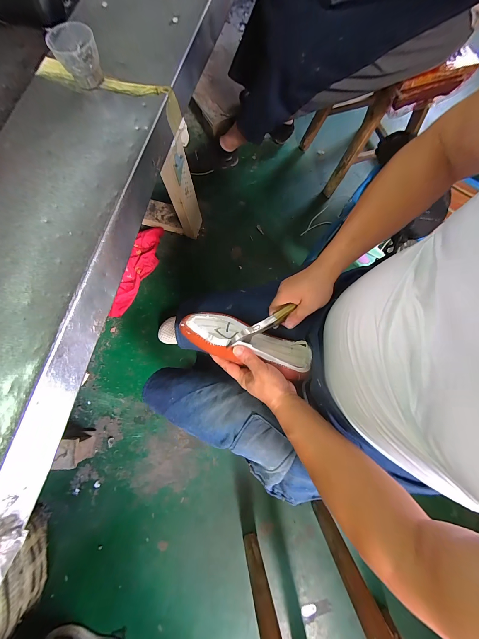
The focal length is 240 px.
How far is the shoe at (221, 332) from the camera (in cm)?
42.7
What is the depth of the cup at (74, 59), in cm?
36.3
